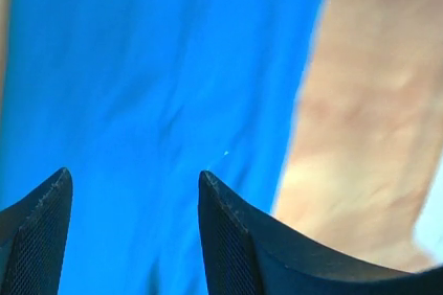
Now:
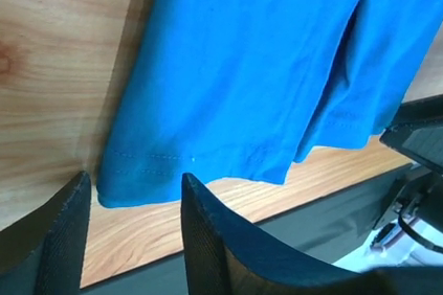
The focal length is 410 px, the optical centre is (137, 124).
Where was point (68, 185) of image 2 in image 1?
on the gripper
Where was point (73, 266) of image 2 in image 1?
on the gripper
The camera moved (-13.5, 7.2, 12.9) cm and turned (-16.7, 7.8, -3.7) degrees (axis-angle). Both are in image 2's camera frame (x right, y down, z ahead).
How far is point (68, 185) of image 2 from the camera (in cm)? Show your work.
Same point in image 1: it moves with the camera, so can't triangulate
Depth ≈ 12.5 cm
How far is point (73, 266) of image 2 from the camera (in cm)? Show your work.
Same point in image 1: it moves with the camera, so can't triangulate
Depth ≈ 10.6 cm
